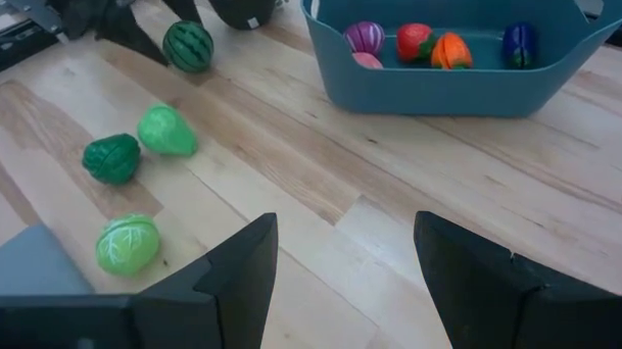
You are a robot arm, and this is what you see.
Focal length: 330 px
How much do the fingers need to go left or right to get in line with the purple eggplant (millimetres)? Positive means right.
229
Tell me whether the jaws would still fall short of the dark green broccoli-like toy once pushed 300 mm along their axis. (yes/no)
No.
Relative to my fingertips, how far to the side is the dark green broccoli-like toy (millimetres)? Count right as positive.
-213
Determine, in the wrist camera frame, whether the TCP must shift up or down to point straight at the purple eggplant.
up
